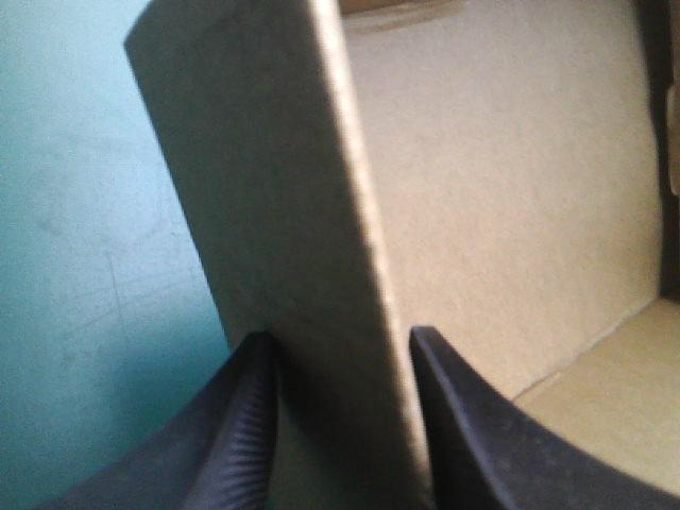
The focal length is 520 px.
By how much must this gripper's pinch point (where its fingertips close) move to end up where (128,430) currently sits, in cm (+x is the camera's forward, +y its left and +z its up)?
(18.6, 12.2, -8.5)

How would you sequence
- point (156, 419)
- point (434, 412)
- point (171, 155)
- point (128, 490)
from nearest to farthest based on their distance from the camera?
1. point (128, 490)
2. point (434, 412)
3. point (171, 155)
4. point (156, 419)

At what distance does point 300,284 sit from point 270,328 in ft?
0.081

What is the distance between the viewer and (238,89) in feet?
0.314

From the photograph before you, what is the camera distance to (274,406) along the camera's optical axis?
0.364 ft

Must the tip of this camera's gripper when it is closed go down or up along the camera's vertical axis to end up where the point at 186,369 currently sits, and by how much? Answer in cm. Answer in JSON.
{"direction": "down", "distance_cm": 5.6}

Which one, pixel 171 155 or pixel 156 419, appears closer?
pixel 171 155

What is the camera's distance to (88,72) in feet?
1.215

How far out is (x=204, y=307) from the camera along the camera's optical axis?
349 millimetres

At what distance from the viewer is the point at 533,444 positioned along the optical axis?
0.235 ft

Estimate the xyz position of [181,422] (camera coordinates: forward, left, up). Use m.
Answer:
(0.080, 0.023, -0.029)

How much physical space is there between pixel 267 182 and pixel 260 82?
19 millimetres

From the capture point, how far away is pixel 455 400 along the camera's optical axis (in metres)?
0.085

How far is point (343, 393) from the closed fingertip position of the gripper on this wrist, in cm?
1.6

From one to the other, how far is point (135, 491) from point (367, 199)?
0.049 meters

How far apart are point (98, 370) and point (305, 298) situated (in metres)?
0.256

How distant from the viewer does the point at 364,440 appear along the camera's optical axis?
0.104 m

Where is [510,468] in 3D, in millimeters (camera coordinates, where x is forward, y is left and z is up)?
(66, -22, -30)

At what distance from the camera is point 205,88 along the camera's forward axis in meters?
0.106

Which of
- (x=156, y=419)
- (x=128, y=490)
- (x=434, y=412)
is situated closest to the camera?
(x=128, y=490)

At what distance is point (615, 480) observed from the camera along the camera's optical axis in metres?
0.062

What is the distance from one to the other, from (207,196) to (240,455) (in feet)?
0.207

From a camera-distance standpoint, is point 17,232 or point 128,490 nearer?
point 128,490

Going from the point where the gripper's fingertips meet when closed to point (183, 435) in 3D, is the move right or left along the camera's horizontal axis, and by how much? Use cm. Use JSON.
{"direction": "left", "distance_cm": 2.4}

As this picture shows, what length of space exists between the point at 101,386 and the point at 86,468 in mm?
43

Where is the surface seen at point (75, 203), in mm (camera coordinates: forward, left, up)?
(338, 166, 16)

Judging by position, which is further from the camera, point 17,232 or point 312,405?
point 17,232
